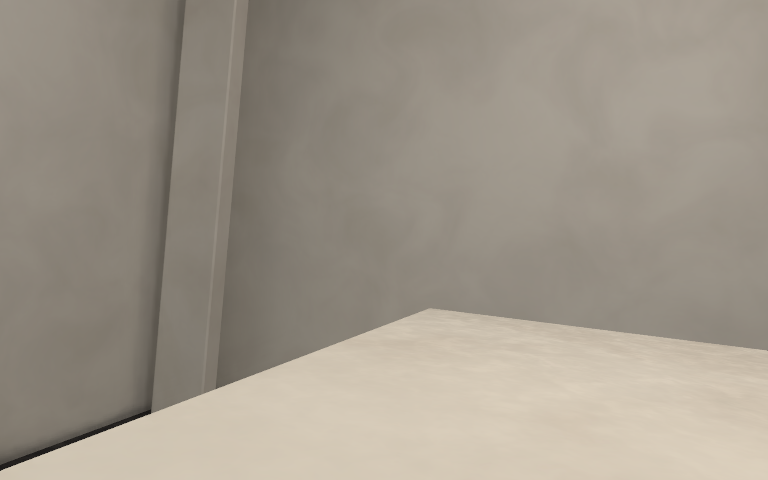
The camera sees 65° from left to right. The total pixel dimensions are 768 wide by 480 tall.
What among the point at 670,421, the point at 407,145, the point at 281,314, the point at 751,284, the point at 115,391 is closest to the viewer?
the point at 670,421

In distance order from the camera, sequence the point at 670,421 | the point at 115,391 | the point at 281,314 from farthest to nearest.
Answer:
the point at 281,314 → the point at 115,391 → the point at 670,421

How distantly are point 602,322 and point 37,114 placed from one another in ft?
7.27

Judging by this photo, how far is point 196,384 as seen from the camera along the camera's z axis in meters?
2.48

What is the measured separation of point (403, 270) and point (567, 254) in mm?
712

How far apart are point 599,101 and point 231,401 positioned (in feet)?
7.34

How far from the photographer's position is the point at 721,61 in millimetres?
2320

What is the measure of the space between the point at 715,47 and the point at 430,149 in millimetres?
1184

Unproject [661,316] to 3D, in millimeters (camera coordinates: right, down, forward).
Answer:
(1097, 302, 2370)

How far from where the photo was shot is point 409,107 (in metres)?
2.71

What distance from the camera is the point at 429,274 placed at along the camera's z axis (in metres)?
2.67

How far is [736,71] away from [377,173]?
1494 mm

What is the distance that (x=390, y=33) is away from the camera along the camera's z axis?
2744 millimetres

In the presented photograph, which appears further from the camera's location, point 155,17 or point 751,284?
point 155,17

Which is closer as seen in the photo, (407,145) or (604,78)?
(604,78)

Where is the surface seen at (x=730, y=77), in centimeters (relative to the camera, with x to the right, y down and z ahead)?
(133.4, -62.6, 230.9)

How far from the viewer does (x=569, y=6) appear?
250.0 centimetres

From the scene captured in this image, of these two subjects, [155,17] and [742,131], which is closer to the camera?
[742,131]

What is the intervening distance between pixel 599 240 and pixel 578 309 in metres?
0.29

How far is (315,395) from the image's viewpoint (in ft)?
2.18

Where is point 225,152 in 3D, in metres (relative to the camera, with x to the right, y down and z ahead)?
(-0.653, -0.360, 2.471)

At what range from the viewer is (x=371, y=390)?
705 mm

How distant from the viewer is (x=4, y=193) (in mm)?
1897
